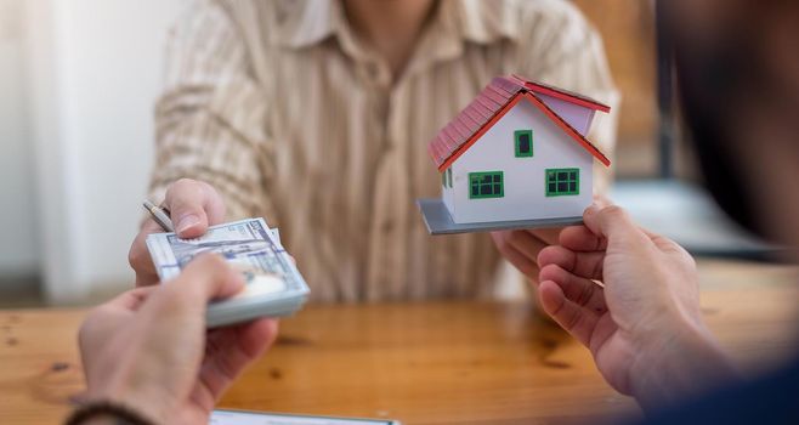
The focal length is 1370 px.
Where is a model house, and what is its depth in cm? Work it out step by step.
Pixel: (515, 160)
Endpoints: (423, 214), (607, 107)
Size in the image = √((607 - 423)² + (214 - 107)²) = 213 px
Physical size ≈ 15.1 cm
Depth = focal length × physical size / size in the image = 1370 × 15.1 / 213 = 97.1 cm
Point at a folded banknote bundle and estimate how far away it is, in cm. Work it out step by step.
Pixel: (244, 258)
Endpoints: (147, 237), (307, 294)
Size in the image = √((307 - 147)² + (294 - 237)²) = 170 px
Physical size ≈ 10.4 cm
Depth = focal length × physical size / size in the image = 1370 × 10.4 / 170 = 83.8 cm
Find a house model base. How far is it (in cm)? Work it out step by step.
Pixel: (452, 227)
Endpoints: (421, 216), (581, 224)
Size in the image = √((581 - 421)² + (224 - 216)²) = 160 px
Physical size ≈ 11.5 cm
Depth = focal length × physical size / size in the image = 1370 × 11.5 / 160 = 98.5 cm
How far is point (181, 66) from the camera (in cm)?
130.9
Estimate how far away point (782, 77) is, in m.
0.610
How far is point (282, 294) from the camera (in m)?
0.804
